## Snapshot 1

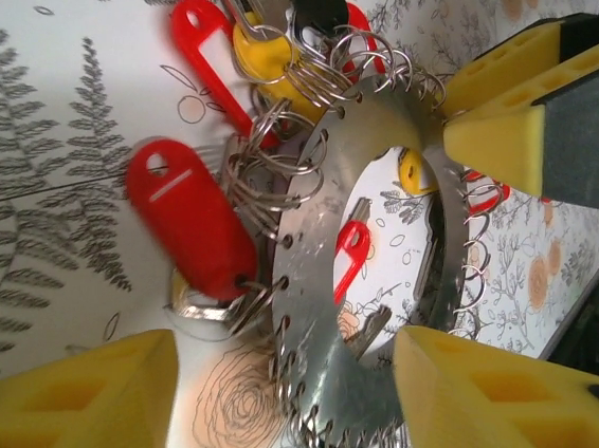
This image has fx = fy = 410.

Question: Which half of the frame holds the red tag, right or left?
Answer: Left.

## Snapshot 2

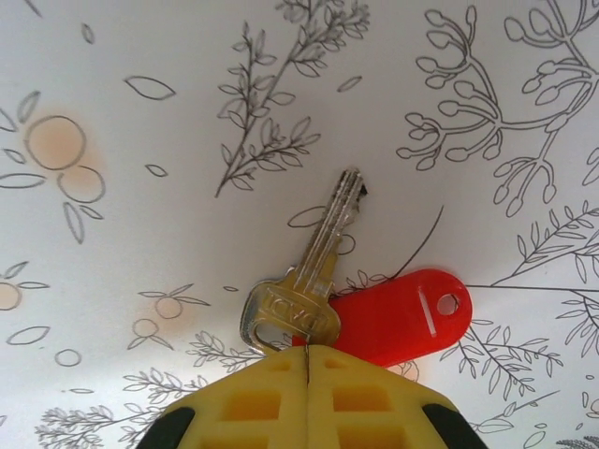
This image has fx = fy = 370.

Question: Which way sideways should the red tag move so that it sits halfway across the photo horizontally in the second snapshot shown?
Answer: Left.

